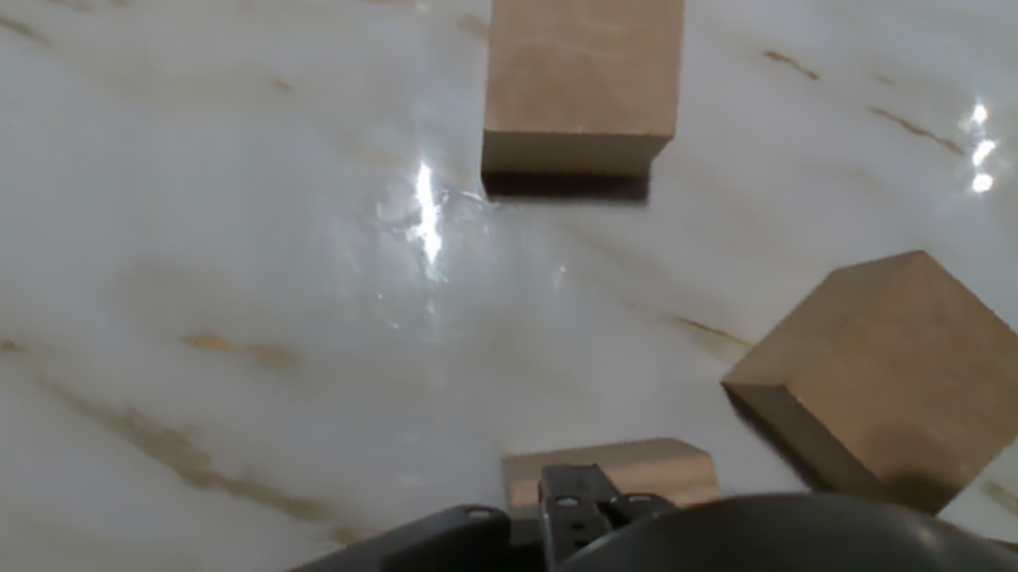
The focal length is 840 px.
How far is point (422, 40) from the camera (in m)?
0.322
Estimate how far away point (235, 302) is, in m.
0.314
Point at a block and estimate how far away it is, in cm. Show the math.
Pixel: (875, 382)
Opposite edges: (805, 298), (979, 472)
Size in pixels = sqrt((979 - 805)^2 + (472 - 298)^2) = 246 px
Physical size: about 7.7 cm
Depth = focal length * physical size / size in pixels = 840 * 7.7 / 246 = 26.3 cm
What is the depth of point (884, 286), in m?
0.251
